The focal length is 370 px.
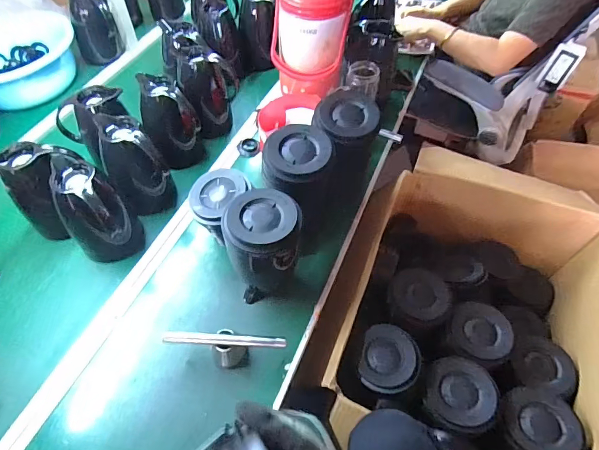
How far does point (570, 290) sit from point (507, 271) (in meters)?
0.14

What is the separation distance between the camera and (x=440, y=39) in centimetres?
109.1

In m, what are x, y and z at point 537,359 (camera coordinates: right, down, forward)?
(0.467, 0.268, 0.790)

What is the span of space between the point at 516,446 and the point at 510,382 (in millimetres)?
104

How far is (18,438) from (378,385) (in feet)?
1.99

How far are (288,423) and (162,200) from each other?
0.65m

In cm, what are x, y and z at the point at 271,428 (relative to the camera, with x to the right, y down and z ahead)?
(-2.1, 14.4, 26.1)

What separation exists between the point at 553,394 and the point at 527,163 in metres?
1.05

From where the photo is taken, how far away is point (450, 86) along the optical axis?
1.19 metres

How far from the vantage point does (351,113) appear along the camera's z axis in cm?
69.0

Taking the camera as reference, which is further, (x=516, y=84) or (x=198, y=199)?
(x=516, y=84)

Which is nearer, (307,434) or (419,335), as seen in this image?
(307,434)

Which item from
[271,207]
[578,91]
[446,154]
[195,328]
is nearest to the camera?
[271,207]

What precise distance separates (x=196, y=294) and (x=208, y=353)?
0.407 ft

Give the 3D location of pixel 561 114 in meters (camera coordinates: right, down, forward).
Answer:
(1.199, -0.513, 1.855)

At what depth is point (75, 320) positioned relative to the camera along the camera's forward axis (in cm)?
66.3

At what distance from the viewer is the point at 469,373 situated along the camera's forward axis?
0.70m

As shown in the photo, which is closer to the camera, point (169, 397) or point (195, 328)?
point (169, 397)

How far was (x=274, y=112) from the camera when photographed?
94.0cm

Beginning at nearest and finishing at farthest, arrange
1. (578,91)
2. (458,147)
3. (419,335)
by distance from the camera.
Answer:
(419,335), (458,147), (578,91)

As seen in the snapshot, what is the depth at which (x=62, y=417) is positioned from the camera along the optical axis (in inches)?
22.48

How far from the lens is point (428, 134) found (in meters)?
1.41

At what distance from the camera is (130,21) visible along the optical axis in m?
1.11
